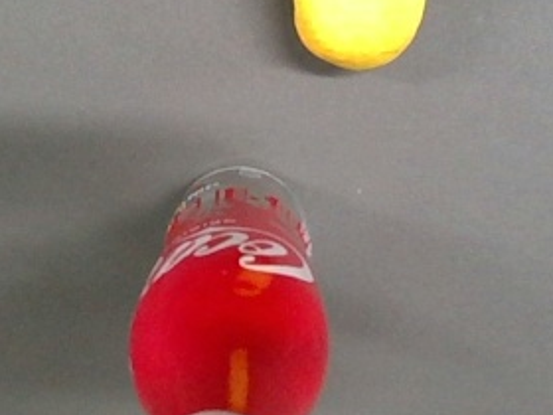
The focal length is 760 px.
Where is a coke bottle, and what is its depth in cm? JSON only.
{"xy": [230, 329], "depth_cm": 16.7}
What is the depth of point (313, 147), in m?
0.285
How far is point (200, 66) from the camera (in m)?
0.277
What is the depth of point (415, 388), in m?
0.311
